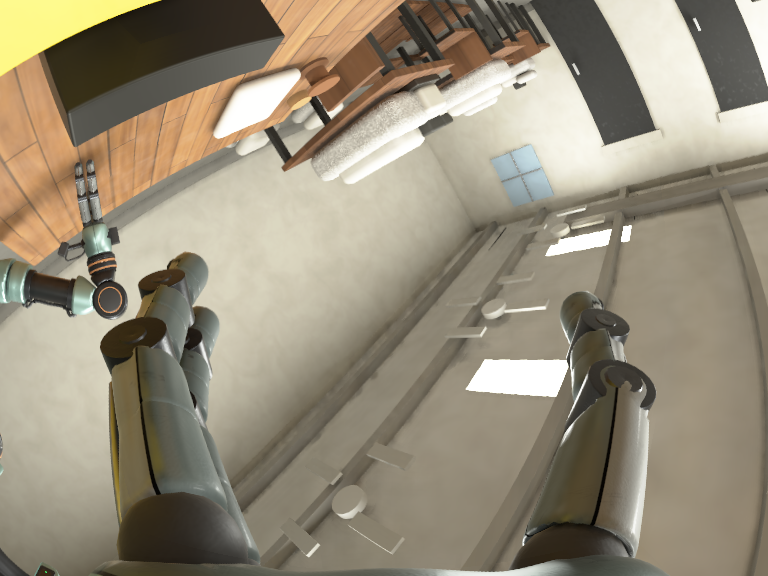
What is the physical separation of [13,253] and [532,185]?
6.286 metres

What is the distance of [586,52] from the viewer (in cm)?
343.2

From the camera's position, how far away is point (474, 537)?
1.673 m

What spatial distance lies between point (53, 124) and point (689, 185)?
5.057 metres

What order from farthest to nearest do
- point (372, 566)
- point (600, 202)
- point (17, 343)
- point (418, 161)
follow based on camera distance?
1. point (418, 161)
2. point (600, 202)
3. point (17, 343)
4. point (372, 566)

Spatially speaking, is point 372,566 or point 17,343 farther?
point 17,343

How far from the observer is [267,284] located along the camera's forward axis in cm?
390.9

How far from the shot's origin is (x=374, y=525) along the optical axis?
6.156 feet

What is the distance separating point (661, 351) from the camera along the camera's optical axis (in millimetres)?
1961

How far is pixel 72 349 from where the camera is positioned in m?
2.492

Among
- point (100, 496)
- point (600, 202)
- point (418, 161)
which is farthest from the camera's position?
point (418, 161)

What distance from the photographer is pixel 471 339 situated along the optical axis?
3.560 meters

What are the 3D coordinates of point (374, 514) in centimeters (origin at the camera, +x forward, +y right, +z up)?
(220.4, -6.7, -159.9)

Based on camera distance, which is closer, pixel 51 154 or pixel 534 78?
pixel 51 154

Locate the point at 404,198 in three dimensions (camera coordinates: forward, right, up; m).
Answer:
(5.410, 0.314, 1.372)

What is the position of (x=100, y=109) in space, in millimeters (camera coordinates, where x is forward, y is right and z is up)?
(116, -131, 82)

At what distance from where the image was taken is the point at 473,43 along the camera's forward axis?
241.9cm

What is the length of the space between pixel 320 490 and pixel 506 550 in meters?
1.726

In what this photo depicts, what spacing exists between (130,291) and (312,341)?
2145 millimetres

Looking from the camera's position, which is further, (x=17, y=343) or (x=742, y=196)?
(x=742, y=196)

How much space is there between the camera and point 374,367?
407.4cm

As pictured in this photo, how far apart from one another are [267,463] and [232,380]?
98.5 centimetres

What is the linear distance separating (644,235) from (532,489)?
303.0 centimetres
